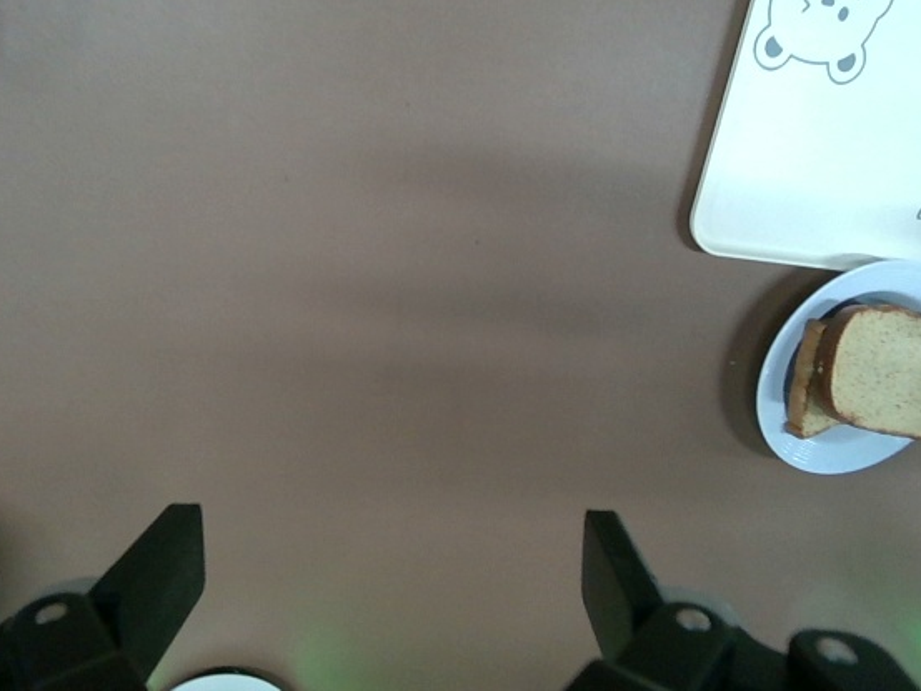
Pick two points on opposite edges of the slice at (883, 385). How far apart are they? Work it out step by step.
Physical span ≈ 10.7 cm
Edge pixels: (876, 430), (897, 307)
Span in the image = √((897 − 876)² + (430 − 307)²) = 125 px
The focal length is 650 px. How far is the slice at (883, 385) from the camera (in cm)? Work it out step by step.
Distance = focal length × physical span / span in the image = 650 × 10.7 / 125 = 55.6 cm
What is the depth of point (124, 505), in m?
0.541
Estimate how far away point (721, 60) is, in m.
0.507
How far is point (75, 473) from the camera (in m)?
0.525
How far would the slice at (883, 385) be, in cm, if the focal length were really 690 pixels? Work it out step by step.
Distance = focal length × physical span / span in the image = 690 × 10.7 / 125 = 59.1 cm
